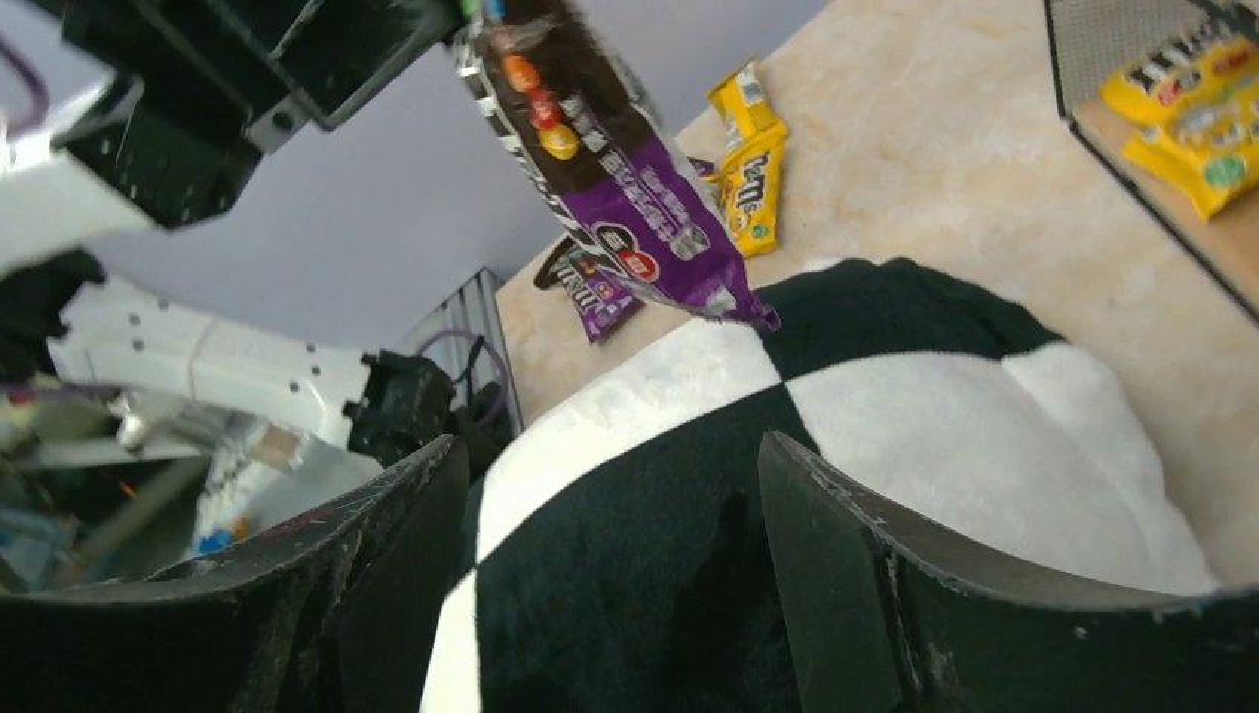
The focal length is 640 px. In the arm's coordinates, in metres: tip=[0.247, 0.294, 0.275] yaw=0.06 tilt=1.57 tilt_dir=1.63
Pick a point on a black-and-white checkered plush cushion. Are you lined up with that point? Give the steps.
Black-and-white checkered plush cushion: at (609, 615)
Going straight down, the gripper lands at: (921, 682)
Error right in the picture ~ -0.059 m
Error up in the picture ~ -0.005 m, ignoring height (the point only appears above the landing spot because of the viewpoint)
Picture right, in the arm's axes = (cos(yaw), sin(yaw)) = (cos(0.06), sin(0.06)) = (0.998, 0.060)
Picture up, in the arm's axes = (-sin(yaw), cos(yaw)) = (-0.060, 0.998)
Move = error right * picture right + error up * picture up = -0.059 * (0.998, 0.060) + (-0.005) * (-0.060, 0.998) = (-0.059, -0.009) m
Goal = tip + move = (0.247, 0.294) + (-0.059, -0.009) = (0.188, 0.285) m
Length of the move = sqrt((-0.059)**2 + (-0.009)**2) = 0.060 m
Lined up (within 0.02 m)? 0.060 >= 0.02, so no
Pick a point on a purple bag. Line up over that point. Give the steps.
Purple bag: at (618, 184)
Going straight down, the gripper lands at: (921, 682)
Error right in the picture ~ 0.026 m, ignoring height (the point only appears left of the landing spot because of the viewpoint)
Error up in the picture ~ 0.042 m
Picture right, in the arm's axes = (cos(yaw), sin(yaw)) = (cos(0.06), sin(0.06)) = (0.998, 0.060)
Picture up, in the arm's axes = (-sin(yaw), cos(yaw)) = (-0.060, 0.998)
Move = error right * picture right + error up * picture up = 0.026 * (0.998, 0.060) + 0.042 * (-0.060, 0.998) = (0.023, 0.043) m
Goal = tip + move = (0.247, 0.294) + (0.023, 0.043) = (0.270, 0.337) m
Length of the move = sqrt(0.023**2 + 0.043**2) = 0.049 m
Lined up before the move (within 0.02 m)? 0.049 >= 0.02, so no
